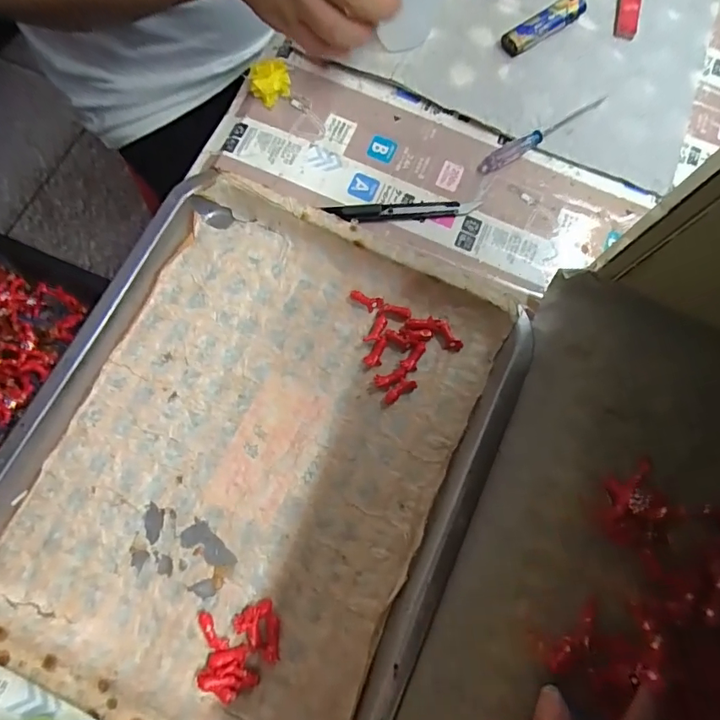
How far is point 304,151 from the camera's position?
364 mm

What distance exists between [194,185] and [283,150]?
74mm

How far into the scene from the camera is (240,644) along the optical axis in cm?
27.4

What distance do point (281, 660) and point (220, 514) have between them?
0.09 metres

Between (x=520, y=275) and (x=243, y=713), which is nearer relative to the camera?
(x=243, y=713)

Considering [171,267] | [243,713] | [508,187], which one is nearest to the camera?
[243,713]

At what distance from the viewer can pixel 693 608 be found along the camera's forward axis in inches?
10.60

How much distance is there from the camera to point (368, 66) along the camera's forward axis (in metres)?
0.38

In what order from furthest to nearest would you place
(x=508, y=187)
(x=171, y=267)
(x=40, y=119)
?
(x=40, y=119) > (x=508, y=187) > (x=171, y=267)

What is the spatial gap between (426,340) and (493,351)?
45 mm

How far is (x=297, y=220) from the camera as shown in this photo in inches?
13.00

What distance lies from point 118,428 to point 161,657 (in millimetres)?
134

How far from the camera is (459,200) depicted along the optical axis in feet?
1.17

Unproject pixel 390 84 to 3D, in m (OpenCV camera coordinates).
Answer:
(0.024, -0.218, 0.381)

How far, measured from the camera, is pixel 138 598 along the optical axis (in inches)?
11.00

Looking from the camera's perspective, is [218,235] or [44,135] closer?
[218,235]

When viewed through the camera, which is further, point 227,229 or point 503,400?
point 227,229

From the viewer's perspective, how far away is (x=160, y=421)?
305mm

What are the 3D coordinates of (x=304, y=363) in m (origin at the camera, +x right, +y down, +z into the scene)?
(-0.037, 0.003, 0.319)

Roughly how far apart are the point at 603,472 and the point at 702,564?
6.9cm

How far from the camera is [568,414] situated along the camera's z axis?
0.30 metres

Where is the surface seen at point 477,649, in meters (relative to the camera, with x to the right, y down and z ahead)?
(0.065, 0.160, 0.265)

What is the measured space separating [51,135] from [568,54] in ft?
4.20
